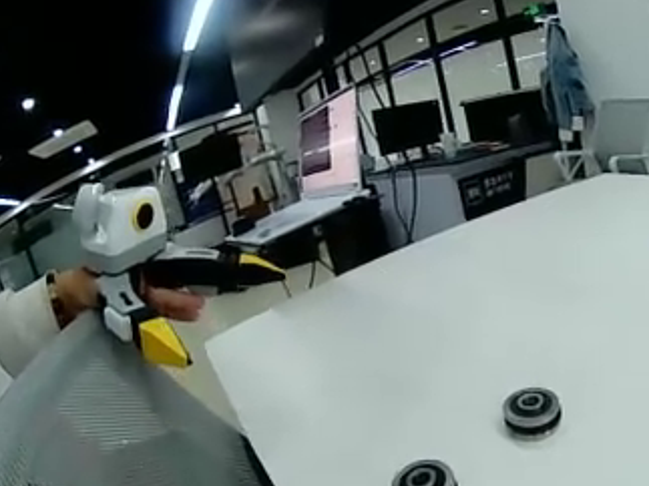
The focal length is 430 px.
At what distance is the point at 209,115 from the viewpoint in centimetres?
581.0

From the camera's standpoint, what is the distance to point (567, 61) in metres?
2.117

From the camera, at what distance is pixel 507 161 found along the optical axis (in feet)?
7.586

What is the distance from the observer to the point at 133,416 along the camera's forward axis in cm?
28.1

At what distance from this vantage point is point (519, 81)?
136.82 inches

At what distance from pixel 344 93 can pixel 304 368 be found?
632 mm

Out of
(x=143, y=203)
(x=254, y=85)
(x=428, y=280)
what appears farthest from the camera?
(x=254, y=85)

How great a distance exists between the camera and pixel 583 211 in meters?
0.736

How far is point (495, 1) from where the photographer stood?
3.355m

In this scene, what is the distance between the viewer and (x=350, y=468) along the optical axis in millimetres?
290

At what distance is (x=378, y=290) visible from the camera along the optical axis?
646 millimetres

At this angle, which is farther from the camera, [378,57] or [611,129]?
[378,57]

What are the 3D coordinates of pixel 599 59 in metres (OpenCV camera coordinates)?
(1.537, -1.228, 2.038)

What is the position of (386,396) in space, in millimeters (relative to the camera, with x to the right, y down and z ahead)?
(54, 139, 366)

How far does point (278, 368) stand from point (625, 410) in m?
0.382

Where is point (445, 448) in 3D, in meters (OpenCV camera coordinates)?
(0.083, 0.149, 0.274)

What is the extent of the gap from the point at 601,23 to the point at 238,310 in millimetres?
3262

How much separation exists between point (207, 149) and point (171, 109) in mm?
1992

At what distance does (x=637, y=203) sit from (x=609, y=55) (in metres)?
1.943

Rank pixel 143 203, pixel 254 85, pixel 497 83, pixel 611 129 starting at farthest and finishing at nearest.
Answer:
pixel 497 83, pixel 611 129, pixel 254 85, pixel 143 203

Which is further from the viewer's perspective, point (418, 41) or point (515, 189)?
point (418, 41)

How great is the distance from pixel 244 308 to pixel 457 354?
3.052 m

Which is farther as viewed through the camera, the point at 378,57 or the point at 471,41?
the point at 378,57
